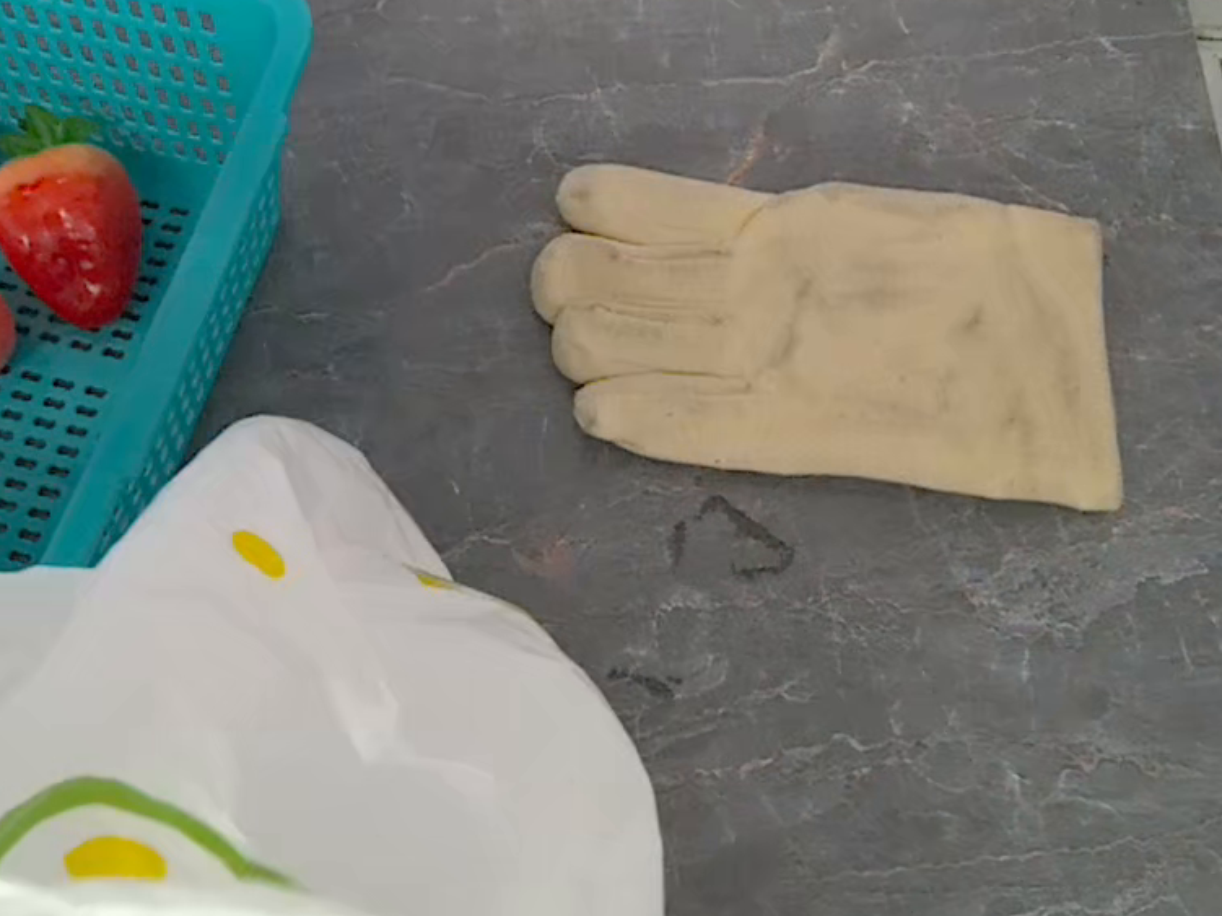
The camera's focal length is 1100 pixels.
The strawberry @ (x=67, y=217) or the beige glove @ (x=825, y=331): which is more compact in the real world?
The strawberry.
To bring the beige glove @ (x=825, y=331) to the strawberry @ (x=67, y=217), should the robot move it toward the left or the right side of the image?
Left.
